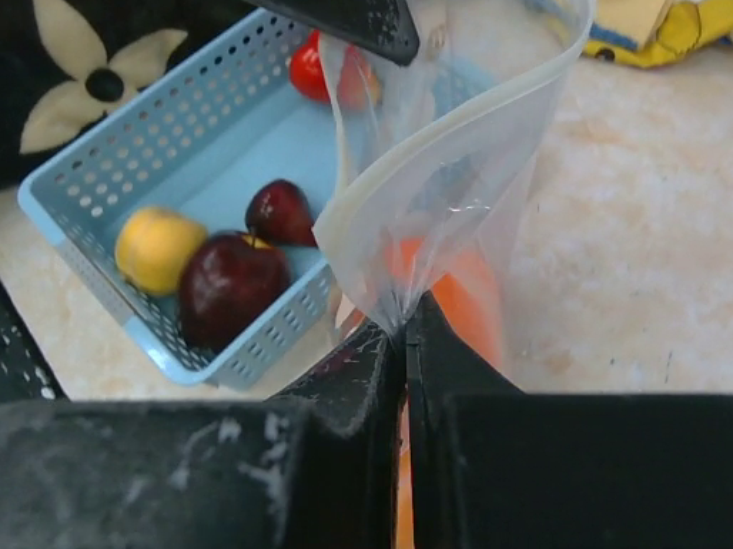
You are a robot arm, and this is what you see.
the yellow fruit @ (157, 241) axial distance ahead of gripper (millimetres): 156
the red fruit @ (277, 218) lateral displacement from the jaws (millimetres): 101 left
the red fruit @ (277, 218) camera range (millimetres): 408
L/R offset from the gripper to the yellow fruit @ (157, 241) (millimetres): 180 left
